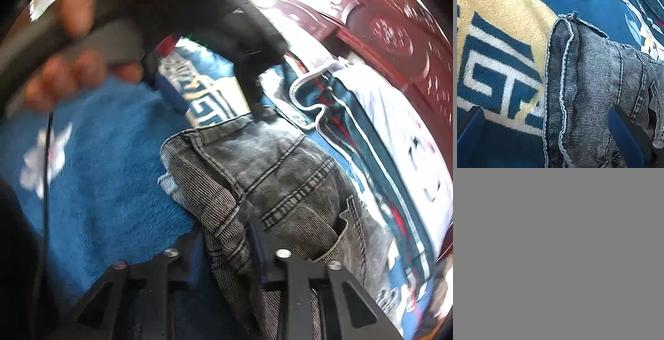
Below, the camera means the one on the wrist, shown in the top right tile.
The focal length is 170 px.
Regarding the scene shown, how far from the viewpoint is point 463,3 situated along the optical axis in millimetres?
110

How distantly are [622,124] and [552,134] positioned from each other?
6.2 centimetres

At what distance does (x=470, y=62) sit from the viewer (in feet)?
0.369

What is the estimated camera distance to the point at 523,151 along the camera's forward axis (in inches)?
5.17

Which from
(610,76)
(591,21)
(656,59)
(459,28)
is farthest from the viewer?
(656,59)

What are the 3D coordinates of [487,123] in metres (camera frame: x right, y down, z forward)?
(-0.053, 0.031, 0.116)

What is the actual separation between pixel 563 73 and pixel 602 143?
0.076m

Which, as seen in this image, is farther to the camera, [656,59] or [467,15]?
[656,59]

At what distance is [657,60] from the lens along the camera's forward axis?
0.347 meters

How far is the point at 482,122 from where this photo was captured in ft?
0.345

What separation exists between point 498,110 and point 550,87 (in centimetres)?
4.5

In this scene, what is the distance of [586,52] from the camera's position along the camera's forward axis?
0.152 meters

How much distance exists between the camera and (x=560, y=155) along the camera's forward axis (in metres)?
0.136

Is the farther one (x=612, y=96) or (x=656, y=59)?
(x=656, y=59)

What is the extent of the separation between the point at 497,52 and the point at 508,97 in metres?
0.037

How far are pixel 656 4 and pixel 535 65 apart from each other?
355 millimetres

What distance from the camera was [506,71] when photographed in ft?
0.430

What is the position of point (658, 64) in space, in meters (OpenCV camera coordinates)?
(0.183, -0.031, 0.279)

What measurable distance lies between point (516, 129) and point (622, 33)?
0.740 feet

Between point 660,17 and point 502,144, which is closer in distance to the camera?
point 502,144

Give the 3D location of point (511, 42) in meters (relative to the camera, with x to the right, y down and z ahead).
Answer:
(-0.041, -0.035, 0.137)

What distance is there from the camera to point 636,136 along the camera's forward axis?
82mm

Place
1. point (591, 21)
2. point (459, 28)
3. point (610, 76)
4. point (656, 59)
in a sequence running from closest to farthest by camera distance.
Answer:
1. point (459, 28)
2. point (610, 76)
3. point (591, 21)
4. point (656, 59)
